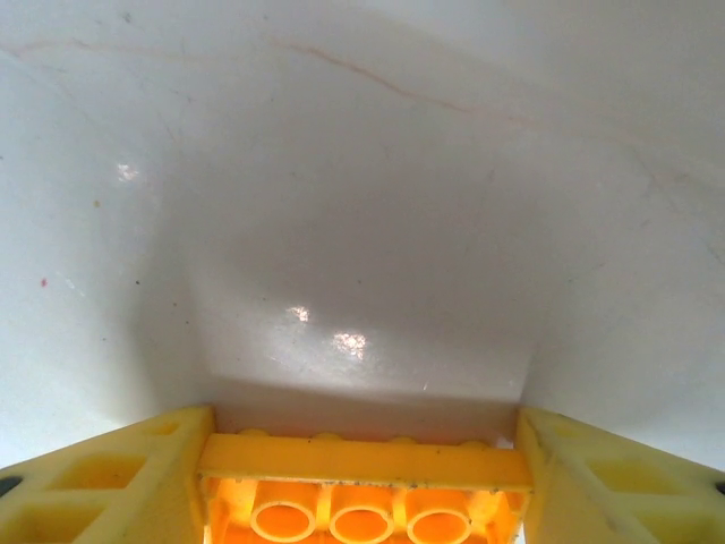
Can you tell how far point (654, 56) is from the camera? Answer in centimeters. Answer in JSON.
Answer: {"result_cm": 6.2}
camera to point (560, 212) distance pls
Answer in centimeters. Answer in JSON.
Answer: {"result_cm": 7.2}
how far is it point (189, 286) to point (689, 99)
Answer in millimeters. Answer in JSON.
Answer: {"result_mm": 84}
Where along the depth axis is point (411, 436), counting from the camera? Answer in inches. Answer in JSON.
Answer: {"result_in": 3.7}
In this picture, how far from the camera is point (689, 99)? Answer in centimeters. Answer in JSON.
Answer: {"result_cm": 6.4}
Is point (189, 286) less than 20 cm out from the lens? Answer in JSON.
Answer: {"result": true}
